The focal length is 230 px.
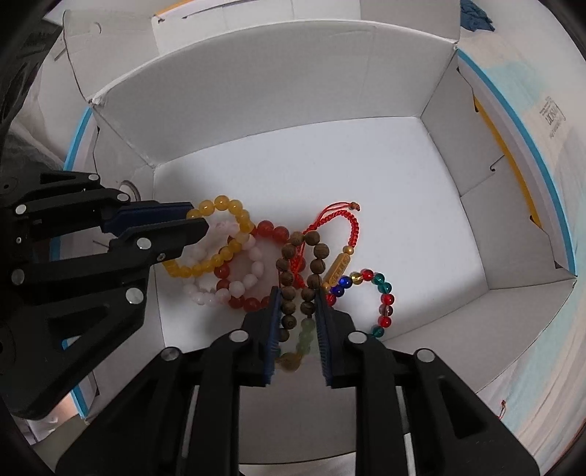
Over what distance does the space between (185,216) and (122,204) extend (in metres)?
0.042

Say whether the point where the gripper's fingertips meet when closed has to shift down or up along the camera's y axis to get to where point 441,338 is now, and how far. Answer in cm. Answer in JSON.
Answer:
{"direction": "down", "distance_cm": 3.5}

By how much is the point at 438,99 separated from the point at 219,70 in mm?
218

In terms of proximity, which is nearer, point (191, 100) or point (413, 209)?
point (191, 100)

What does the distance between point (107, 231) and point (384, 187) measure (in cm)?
21.6

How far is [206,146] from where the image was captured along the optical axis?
209 mm

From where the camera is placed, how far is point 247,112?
18.2 centimetres

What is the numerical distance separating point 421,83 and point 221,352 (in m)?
0.273

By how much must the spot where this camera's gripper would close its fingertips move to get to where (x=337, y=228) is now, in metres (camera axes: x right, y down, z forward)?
(0.031, -0.046, 0.060)

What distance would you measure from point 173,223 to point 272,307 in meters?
0.066

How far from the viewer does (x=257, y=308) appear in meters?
0.165

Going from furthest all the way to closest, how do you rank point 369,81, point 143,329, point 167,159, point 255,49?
point 167,159 > point 369,81 > point 143,329 > point 255,49

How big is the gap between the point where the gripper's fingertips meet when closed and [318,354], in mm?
67

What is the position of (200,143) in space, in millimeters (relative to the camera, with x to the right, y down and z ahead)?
(-101, -99, 202)

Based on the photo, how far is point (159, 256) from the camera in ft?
0.307

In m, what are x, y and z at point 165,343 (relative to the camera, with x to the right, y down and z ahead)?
(-0.124, 0.097, 0.166)

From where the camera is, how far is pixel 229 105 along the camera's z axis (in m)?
0.168

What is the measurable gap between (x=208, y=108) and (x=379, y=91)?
16.4 cm

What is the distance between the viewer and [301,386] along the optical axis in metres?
0.118

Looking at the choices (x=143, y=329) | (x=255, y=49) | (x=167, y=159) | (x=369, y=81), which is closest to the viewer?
(x=255, y=49)

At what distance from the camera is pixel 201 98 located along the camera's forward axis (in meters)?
0.150

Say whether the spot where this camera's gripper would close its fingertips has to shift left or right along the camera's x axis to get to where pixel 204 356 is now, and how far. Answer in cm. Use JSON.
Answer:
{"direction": "left", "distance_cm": 3.4}

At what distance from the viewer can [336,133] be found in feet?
0.703

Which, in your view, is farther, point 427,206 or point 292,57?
point 427,206

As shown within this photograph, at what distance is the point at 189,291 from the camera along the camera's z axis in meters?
0.173

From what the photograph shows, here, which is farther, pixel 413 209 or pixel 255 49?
pixel 413 209

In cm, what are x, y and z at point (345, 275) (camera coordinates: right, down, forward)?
(3.8, 2.9, 18.0)
